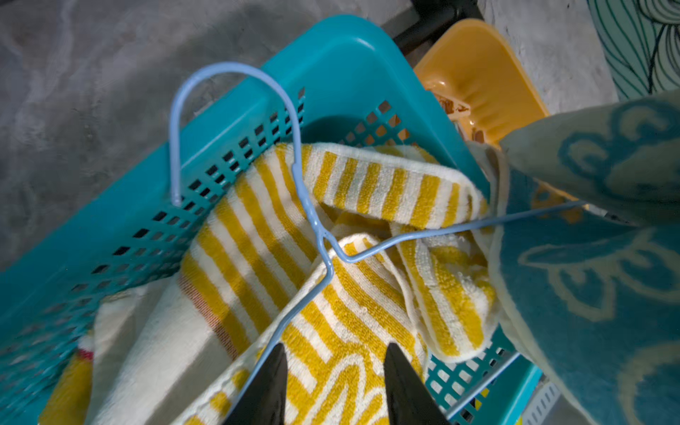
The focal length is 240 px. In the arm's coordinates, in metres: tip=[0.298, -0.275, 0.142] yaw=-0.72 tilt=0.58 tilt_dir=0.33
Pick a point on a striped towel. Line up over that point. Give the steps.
Striped towel: pixel (257, 239)
Where the gripper would land: (312, 312)
Offset right in the image ≈ -0.030 m
Offset up in the image ≈ 0.037 m
Image right, in the arm's axes = (cos(yaw), sin(yaw)) = (cos(-0.72), sin(-0.72)) = (0.752, -0.659)
Image up, in the arm's axes = (-sin(yaw), cos(yaw)) = (0.659, 0.752)
Move = offset right * image right + offset up * image up = -0.030 * (0.752, -0.659) + 0.037 * (0.659, 0.752) = (0.002, 0.048) m
Target = tip + move = (0.298, -0.275) + (0.002, 0.048) = (0.300, -0.227) m
Distance to move = sqrt(0.002^2 + 0.048^2) = 0.048 m
Lined up before moving (within 0.02 m)? 0.048 >= 0.02, so no
